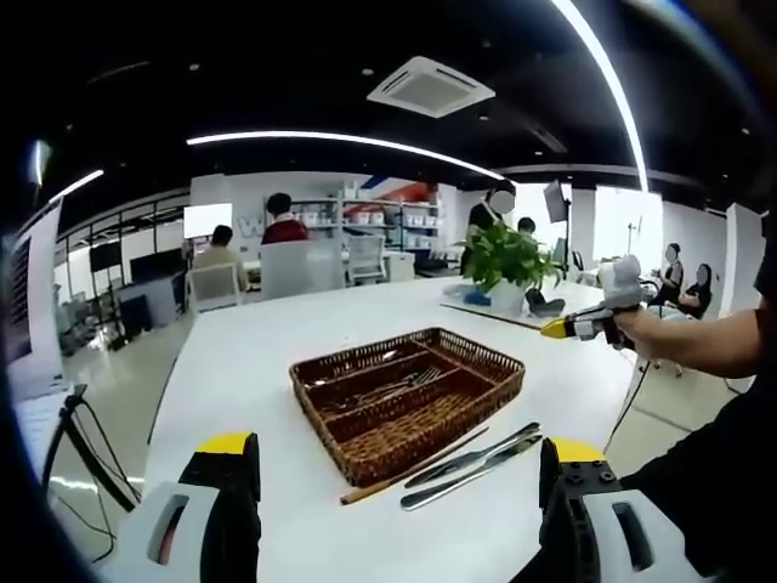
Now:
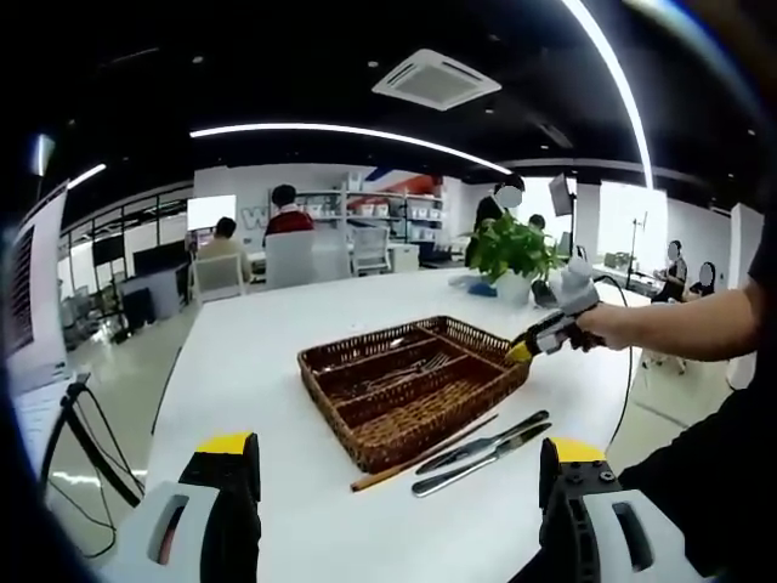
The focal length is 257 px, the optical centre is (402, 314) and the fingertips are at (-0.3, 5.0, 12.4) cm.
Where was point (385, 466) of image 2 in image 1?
[374, 480]
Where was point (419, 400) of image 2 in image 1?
[410, 414]
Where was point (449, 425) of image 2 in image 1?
[438, 440]
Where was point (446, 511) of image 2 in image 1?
[435, 524]
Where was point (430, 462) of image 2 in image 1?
[419, 476]
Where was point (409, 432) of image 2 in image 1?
[397, 448]
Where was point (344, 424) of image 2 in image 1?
[332, 439]
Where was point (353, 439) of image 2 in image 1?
[341, 454]
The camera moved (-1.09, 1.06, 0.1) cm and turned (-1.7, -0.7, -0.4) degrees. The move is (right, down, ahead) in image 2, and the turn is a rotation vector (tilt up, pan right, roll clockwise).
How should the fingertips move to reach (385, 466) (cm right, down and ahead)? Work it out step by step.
Match in image 1: (374, 480)
Lens distortion: too large to triangulate
Depth ≈ 25.4 cm
Right of the camera ≈ -1.9 cm
Down from the camera ≈ 17.2 cm
From the fingertips = (right, down, depth) − fingertips = (-1.9, 17.2, 25.4) − (-0.3, 5.0, 12.4) = (-1.6, 12.2, 13.0) cm
Is that point where the fingertips would close? no
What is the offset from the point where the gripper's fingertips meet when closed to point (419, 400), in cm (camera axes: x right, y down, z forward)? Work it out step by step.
Match in image 1: (410, 414)
Lens distortion: small
Without the rotation = (410, 414) rotated by (1.7, 0.7, 0.4) degrees = (412, 405)
Shift in x = 412 − 419 = -7 px, too small to triangulate
Depth ≈ 37.6 cm
Right of the camera ≈ 2.5 cm
Down from the camera ≈ 13.0 cm
From the fingertips = (right, down, depth) − fingertips = (2.5, 13.0, 37.6) − (-0.3, 5.0, 12.4) = (2.8, 8.0, 25.2) cm
Is that point where the fingertips would close? no
